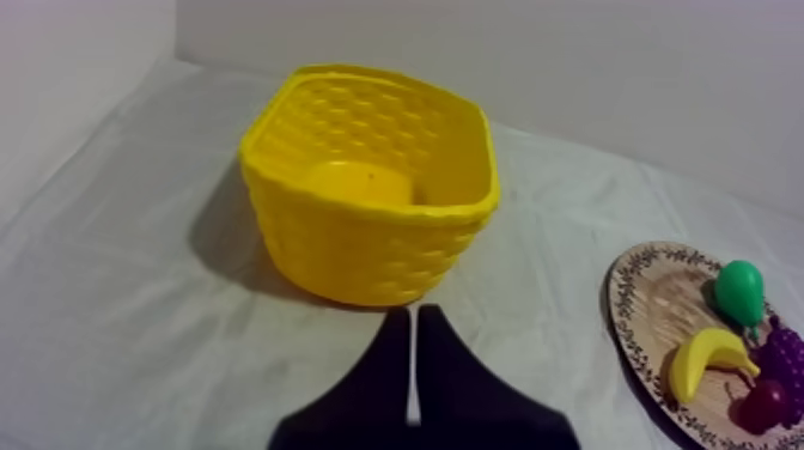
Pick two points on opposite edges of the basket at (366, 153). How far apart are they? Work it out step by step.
Real size ≈ 17.7 cm
Edges: (242, 143), (481, 228)
Apparent size = √((481 - 242)² + (228 - 143)²) = 254 px
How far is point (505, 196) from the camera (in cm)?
54.5
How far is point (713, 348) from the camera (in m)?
0.359
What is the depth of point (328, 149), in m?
0.495
